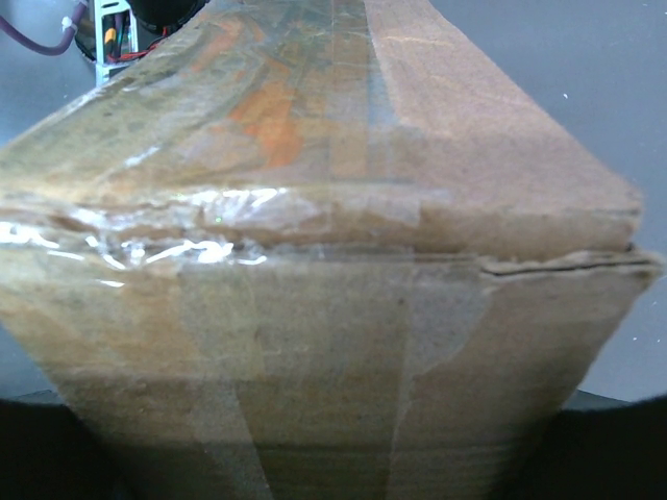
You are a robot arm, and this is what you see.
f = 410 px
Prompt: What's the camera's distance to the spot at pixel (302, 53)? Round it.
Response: Somewhere near 0.08m.

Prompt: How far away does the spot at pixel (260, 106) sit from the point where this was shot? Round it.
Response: It's roughly 0.06m from the lens.

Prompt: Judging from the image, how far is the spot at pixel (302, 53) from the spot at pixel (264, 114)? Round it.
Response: 0.03m or so.

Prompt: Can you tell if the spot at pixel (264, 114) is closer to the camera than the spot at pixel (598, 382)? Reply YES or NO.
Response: YES

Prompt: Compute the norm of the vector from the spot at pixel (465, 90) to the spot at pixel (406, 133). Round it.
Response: About 0.02m, straight-line.

